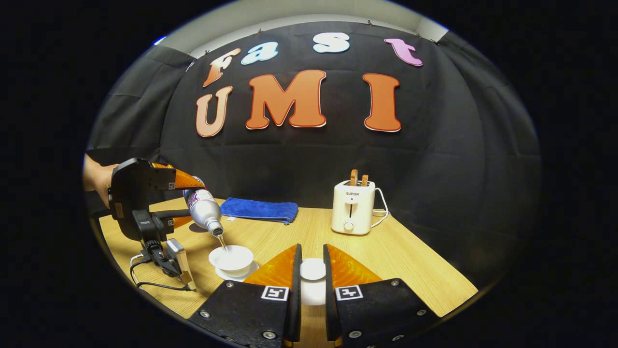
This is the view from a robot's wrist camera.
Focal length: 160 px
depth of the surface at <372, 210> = 16.2 inches
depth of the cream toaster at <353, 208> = 16.3 inches
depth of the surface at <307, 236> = 17.1 inches
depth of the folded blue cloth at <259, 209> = 24.0 inches
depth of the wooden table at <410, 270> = 8.5 inches
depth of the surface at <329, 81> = 20.6 inches
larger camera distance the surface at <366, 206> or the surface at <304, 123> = the surface at <304, 123>
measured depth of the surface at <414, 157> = 20.7 inches
